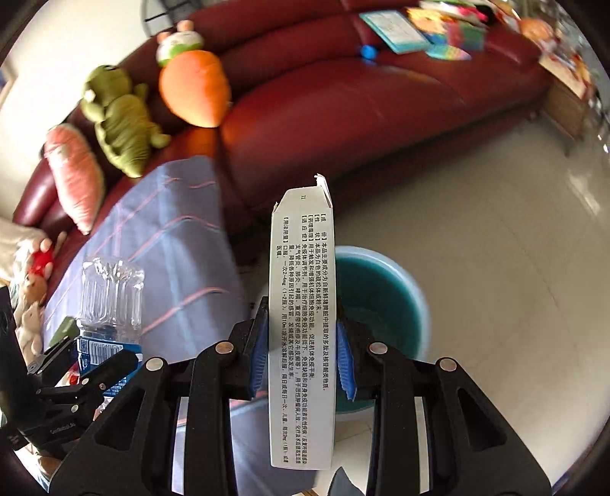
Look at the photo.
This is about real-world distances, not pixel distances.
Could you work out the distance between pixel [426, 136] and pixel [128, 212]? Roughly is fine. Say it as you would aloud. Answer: eight hundred twenty millimetres
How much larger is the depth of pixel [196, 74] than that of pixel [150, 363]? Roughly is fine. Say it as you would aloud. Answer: five hundred thirty-five millimetres
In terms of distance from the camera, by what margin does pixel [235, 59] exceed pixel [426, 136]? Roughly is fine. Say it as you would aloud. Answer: one hundred thirty-four millimetres
